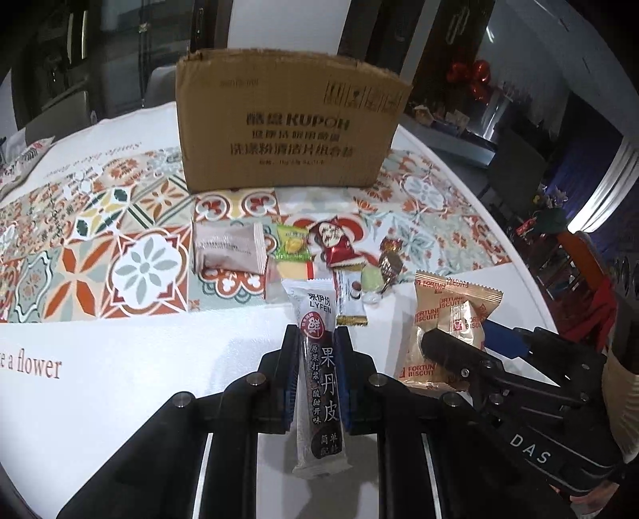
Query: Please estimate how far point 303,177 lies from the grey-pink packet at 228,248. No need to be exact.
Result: Approx. 13 cm.
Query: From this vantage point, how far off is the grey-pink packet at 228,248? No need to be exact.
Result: Approx. 18 cm.
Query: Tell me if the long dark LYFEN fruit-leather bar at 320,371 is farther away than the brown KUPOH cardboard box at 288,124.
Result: No.
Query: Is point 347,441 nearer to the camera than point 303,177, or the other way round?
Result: Point 347,441.
